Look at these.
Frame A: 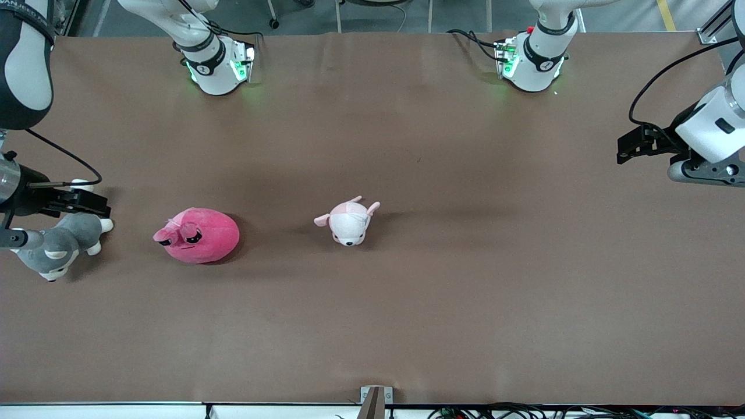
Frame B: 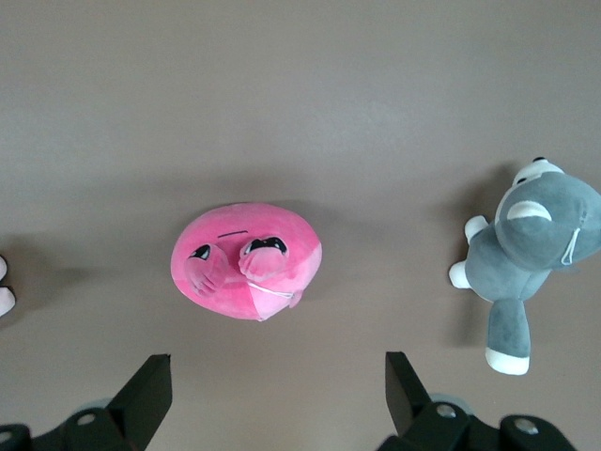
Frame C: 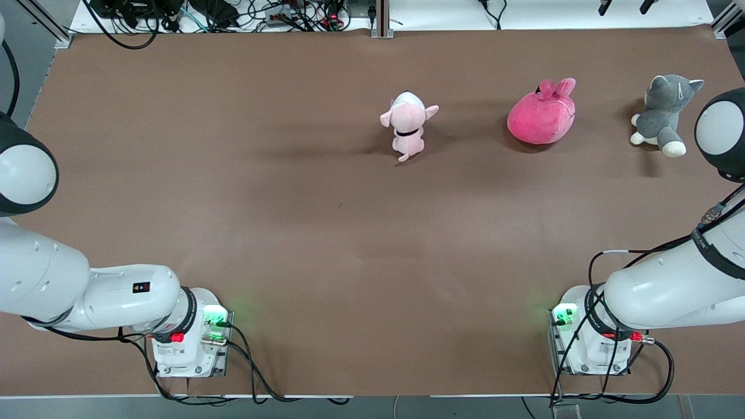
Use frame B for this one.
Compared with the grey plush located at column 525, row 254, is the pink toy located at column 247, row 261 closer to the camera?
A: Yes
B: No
A

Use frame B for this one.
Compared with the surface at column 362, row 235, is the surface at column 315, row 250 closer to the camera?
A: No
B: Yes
B

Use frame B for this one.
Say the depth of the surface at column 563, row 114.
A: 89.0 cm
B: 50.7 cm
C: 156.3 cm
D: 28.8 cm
B

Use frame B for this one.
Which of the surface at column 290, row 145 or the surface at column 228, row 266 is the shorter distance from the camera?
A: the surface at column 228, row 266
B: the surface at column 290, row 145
A

